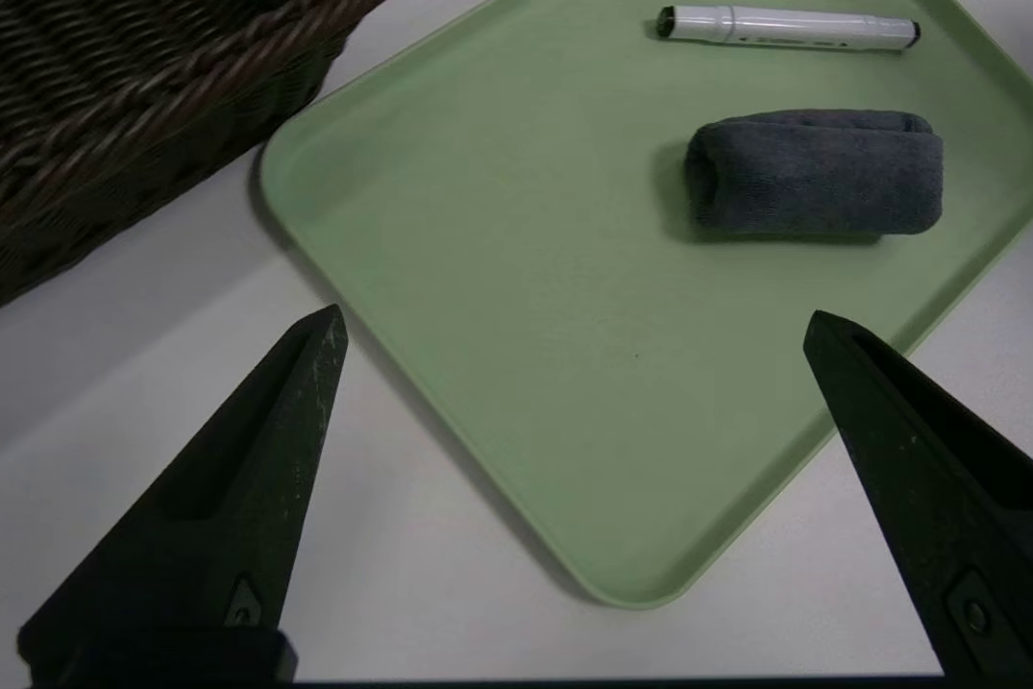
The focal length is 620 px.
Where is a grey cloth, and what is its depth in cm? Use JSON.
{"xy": [793, 171], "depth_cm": 27.0}
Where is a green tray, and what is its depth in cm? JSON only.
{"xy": [592, 330], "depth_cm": 28.6}
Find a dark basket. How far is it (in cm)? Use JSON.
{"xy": [220, 65], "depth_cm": 18.3}
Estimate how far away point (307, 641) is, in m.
0.24
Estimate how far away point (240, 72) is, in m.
0.19
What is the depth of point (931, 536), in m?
0.09
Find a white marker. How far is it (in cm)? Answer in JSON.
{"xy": [801, 35], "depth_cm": 33.0}
